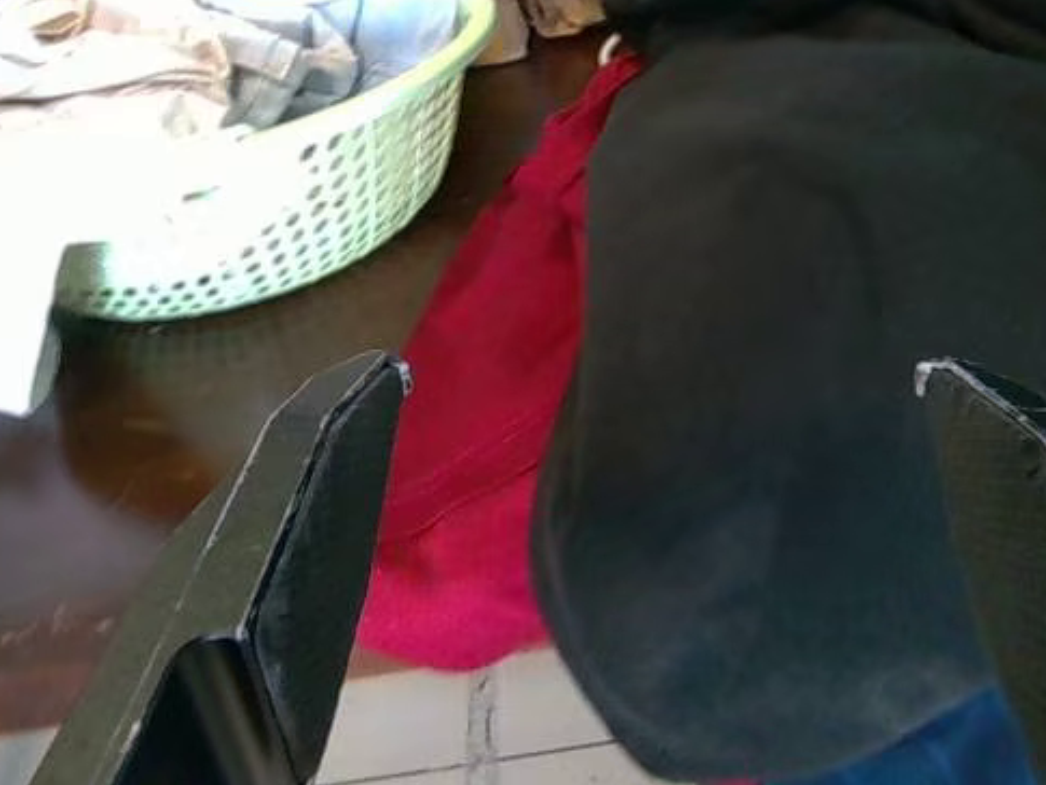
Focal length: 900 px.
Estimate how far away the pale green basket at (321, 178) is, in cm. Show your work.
Real size ≈ 17.8 cm
Opposite edges: (100, 316), (459, 94)
Apparent size = √((459 - 100)² + (316 - 94)²) = 422 px
Distance from the camera = focal length × real size / apparent size = 900 × 17.8 / 422 = 38.0 cm
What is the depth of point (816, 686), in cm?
16.6
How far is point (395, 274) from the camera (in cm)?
39.9
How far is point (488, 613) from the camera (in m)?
0.22
